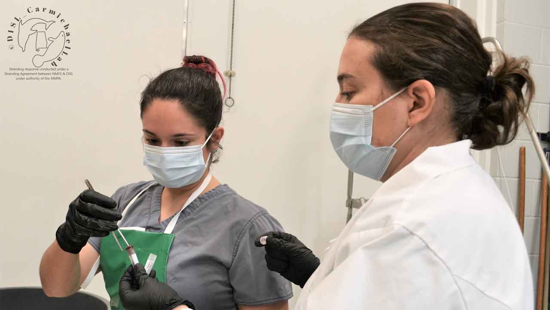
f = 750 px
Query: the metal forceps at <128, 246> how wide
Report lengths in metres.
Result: 0.017 metres.
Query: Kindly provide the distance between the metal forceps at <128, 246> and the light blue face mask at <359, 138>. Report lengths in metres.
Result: 0.428 metres.
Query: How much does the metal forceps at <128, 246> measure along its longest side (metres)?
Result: 0.155 metres.
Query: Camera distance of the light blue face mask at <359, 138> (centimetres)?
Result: 105.3 centimetres.
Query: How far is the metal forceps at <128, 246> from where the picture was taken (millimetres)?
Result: 1219 millimetres.
